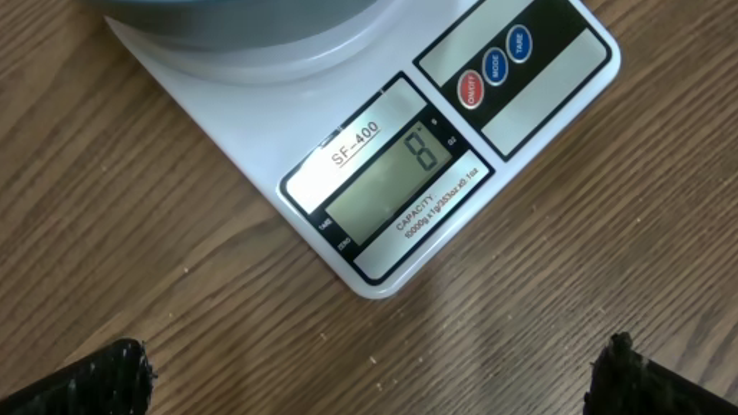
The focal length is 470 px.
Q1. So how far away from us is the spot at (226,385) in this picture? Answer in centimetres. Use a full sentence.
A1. The estimated depth of the spot at (226,385) from the camera is 19.1 centimetres.

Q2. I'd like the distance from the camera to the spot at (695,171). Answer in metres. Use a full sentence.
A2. Measured from the camera, the spot at (695,171) is 0.200 metres away.

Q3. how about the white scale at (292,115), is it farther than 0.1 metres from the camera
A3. Yes.

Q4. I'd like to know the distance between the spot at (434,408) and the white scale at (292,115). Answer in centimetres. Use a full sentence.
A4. The white scale at (292,115) lies at a distance from the spot at (434,408) of about 13.0 centimetres.

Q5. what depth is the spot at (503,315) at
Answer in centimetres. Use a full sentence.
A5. In this image, the depth of the spot at (503,315) is roughly 19.3 centimetres.

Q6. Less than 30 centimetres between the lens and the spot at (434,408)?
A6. Yes.

